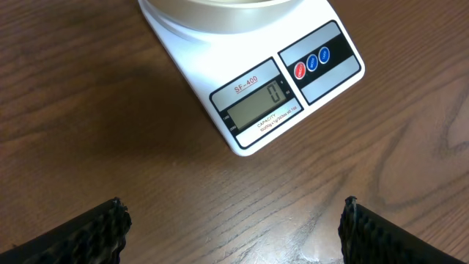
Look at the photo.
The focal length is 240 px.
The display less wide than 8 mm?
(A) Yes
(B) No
B
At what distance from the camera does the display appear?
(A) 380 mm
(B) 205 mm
B
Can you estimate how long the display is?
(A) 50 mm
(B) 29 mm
A
